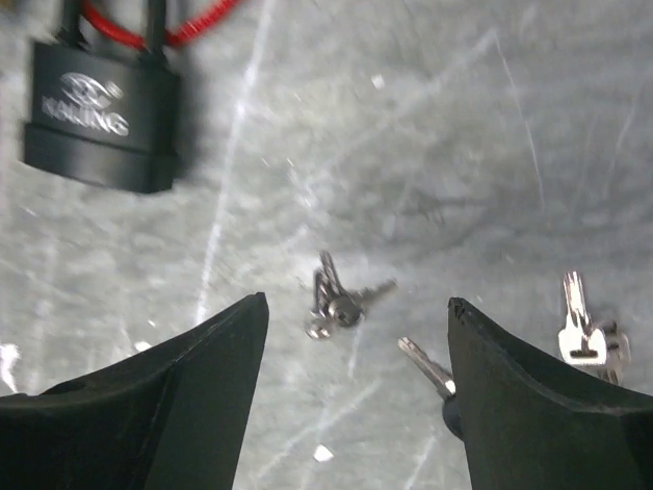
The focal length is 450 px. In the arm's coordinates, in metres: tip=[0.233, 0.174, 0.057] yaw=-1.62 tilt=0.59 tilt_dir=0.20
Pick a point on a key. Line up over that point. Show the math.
Key: at (435, 371)
Where the gripper would land: (377, 257)
Gap right in the image ≈ 0.027 m
Gap up in the image ≈ -0.055 m
Image right, in the arm's axes = (cos(yaw), sin(yaw)) = (cos(-1.62), sin(-1.62)) = (-0.049, -0.999)
Image up, in the arm's axes = (-sin(yaw), cos(yaw)) = (0.999, -0.049)
Move = gap right × image right + gap up × image up = 0.027 × (-0.049, -0.999) + (-0.055) × (0.999, -0.049) = (-0.056, -0.024) m
New position = tip + move = (0.233, 0.174) + (-0.056, -0.024) = (0.177, 0.150) m
Length of the move = √((-0.056)² + (-0.024)²) = 0.061 m
Lined up already (within 0.02 m)? 0.061 ≥ 0.02, so no
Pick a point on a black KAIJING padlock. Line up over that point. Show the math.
Black KAIJING padlock: at (101, 127)
Where the gripper would land: (377, 257)
Gap right in the image ≈ -0.099 m
Gap up in the image ≈ 0.056 m
Image right, in the arm's axes = (cos(yaw), sin(yaw)) = (cos(-1.62), sin(-1.62)) = (-0.049, -0.999)
Image up, in the arm's axes = (-sin(yaw), cos(yaw)) = (0.999, -0.049)
Move = gap right × image right + gap up × image up = -0.099 × (-0.049, -0.999) + 0.056 × (0.999, -0.049) = (0.061, 0.096) m
New position = tip + move = (0.233, 0.174) + (0.061, 0.096) = (0.294, 0.270) m
Length of the move = √(0.061² + 0.096²) = 0.114 m
Lined up already (within 0.02 m)? 0.114 ≥ 0.02, so no
